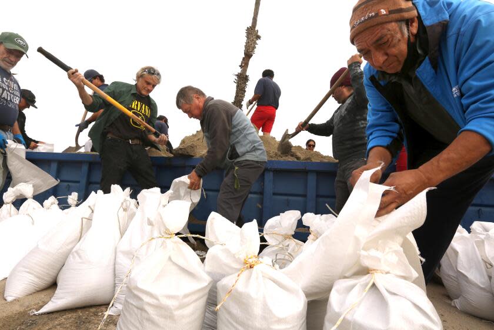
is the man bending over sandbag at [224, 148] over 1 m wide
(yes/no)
No
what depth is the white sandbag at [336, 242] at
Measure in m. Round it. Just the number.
1.2
